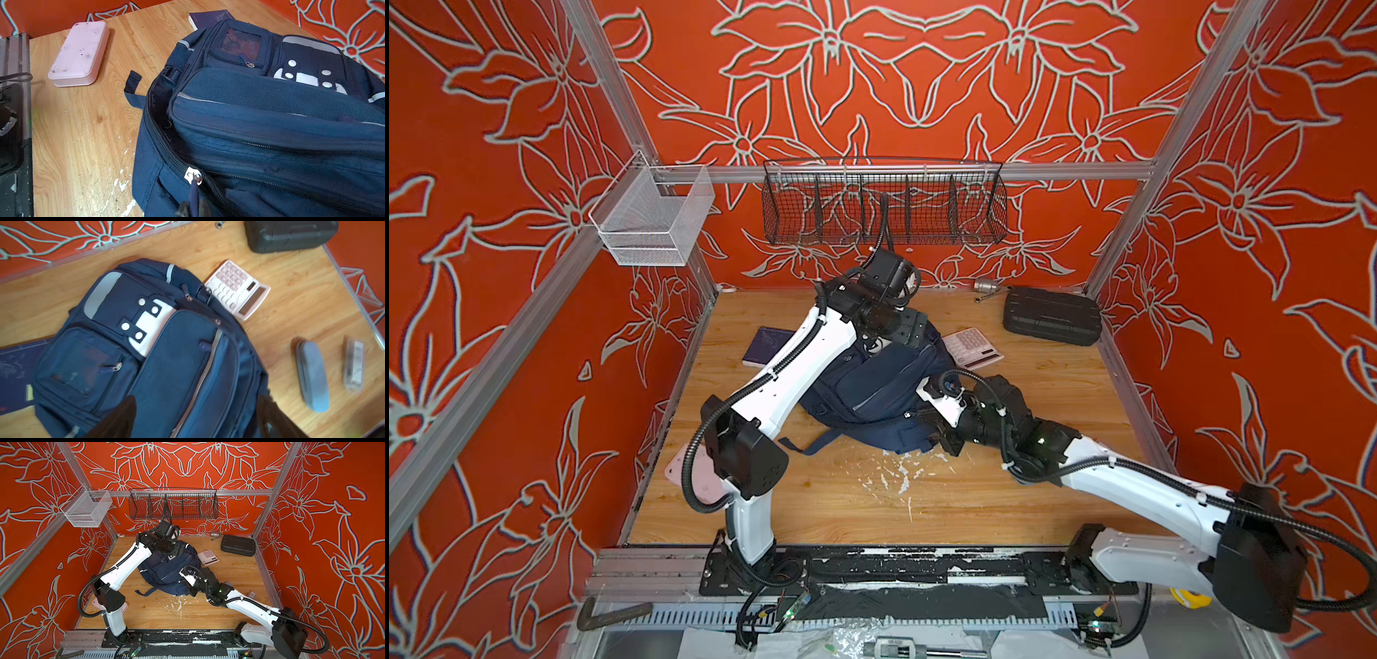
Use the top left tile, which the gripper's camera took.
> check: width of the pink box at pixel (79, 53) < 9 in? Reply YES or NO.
YES
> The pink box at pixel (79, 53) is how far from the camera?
approx. 0.385 m
